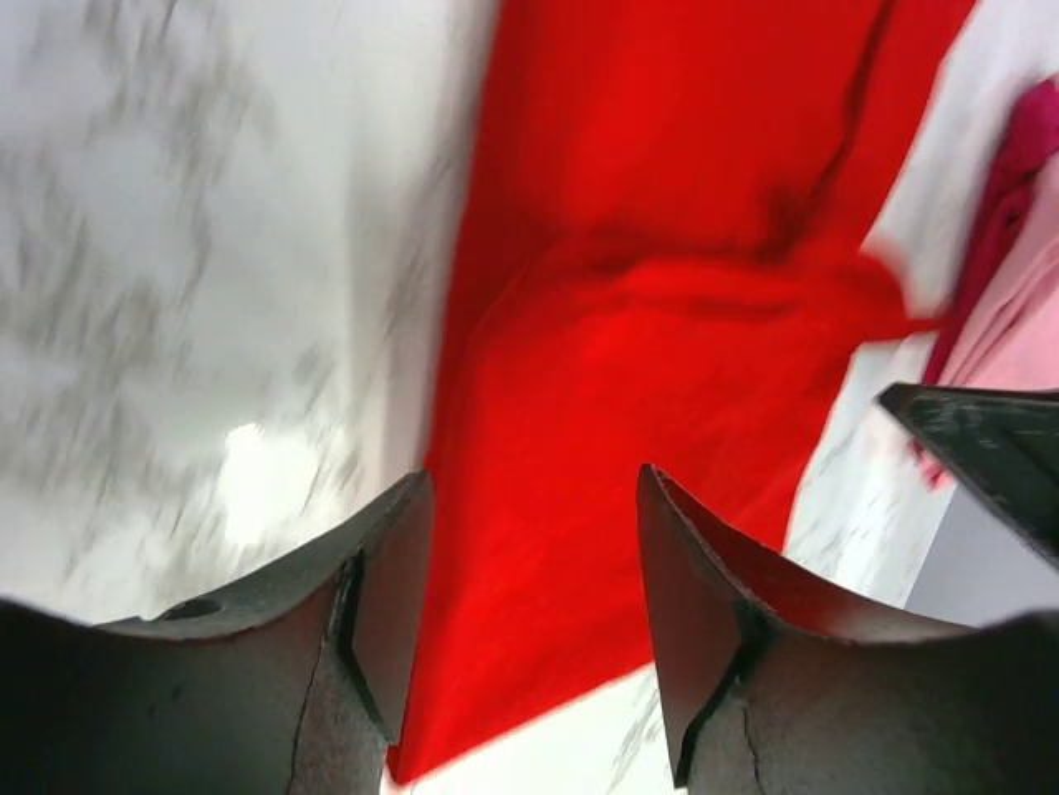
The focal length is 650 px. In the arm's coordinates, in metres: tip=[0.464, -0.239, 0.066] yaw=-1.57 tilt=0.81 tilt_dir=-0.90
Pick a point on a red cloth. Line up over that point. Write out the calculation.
Red cloth: at (664, 302)
Spot straight below the gripper: (443, 425)
Error right in the image ≈ 0.082 m
Error up in the image ≈ 0.020 m
Image right, in the arm's axes = (cos(yaw), sin(yaw)) = (cos(-1.57), sin(-1.57)) = (0.001, -1.000)
Image up, in the arm's axes = (-sin(yaw), cos(yaw)) = (1.000, 0.001)
Move = error right × image right + error up × image up = 0.082 × (0.001, -1.000) + 0.020 × (1.000, 0.001) = (0.020, -0.082) m
Goal = tip + move = (0.464, -0.239) + (0.020, -0.082) = (0.484, -0.321) m
Length of the move = √(0.020² + (-0.082)²) = 0.084 m
Lined up already (within 0.02 m)? 0.084 ≥ 0.02, so no
